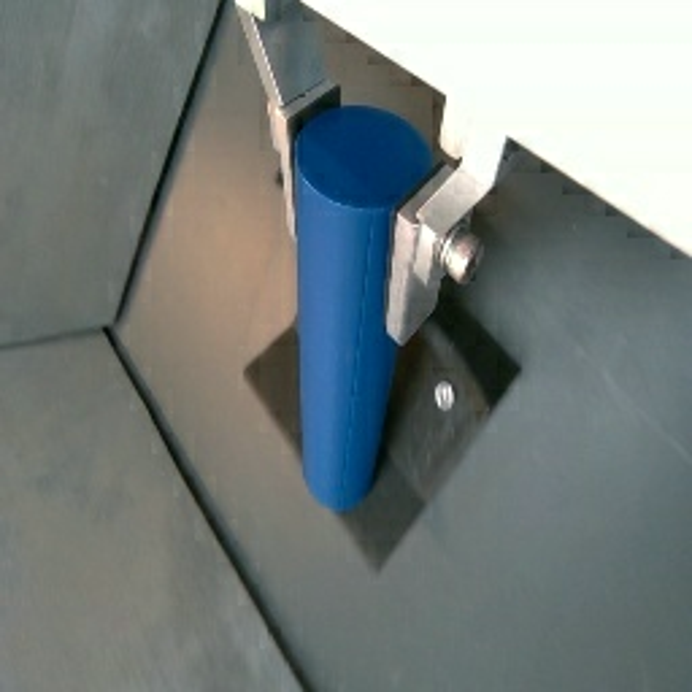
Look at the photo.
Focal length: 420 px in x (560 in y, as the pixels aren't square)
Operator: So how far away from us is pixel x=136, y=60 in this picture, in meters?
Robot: 0.299m
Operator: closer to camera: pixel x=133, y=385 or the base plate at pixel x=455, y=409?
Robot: the base plate at pixel x=455, y=409
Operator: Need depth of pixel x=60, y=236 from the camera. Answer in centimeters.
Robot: 34.9cm
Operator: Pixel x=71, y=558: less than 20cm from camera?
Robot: nope
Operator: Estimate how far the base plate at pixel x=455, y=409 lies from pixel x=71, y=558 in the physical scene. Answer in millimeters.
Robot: 304mm
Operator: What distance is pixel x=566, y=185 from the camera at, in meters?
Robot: 0.197m
